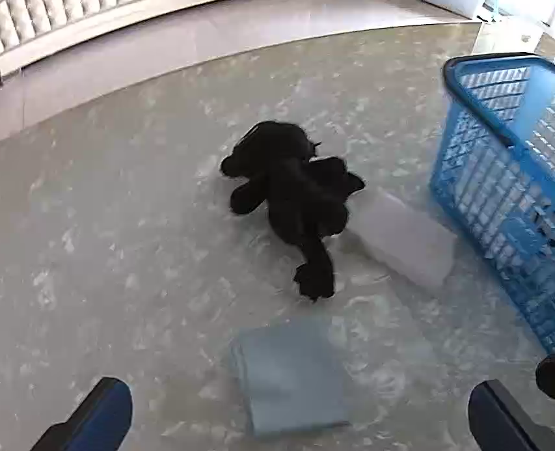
Question: what is distance of the surface at (77, 213) to the camera
(in centimeters)
Answer: 35.2 cm

Question: How far is the surface at (531, 129) located from the surface at (75, 38), in centimeters?
Answer: 153.7 cm

Question: Depth reading at the surface at (89, 388), in centimeters?
Answer: 25.8 cm

Question: I'd like the distance from the camera to the surface at (233, 384). (in centimeters)
Answer: 26.8 cm

Question: Can you tell if the surface at (531, 129) is more than 20 cm away from the camera? Answer yes or no.
Answer: yes

Question: depth check: the surface at (75, 38) beyond the surface at (214, 5)? Answer yes or no.
Answer: no

Question: Camera distance of the surface at (92, 74), in centimeters?
Answer: 123.5 cm

Question: What's the 3D distance the surface at (89, 388) to the surface at (214, 5), in centimeters?
Answer: 167.3 cm

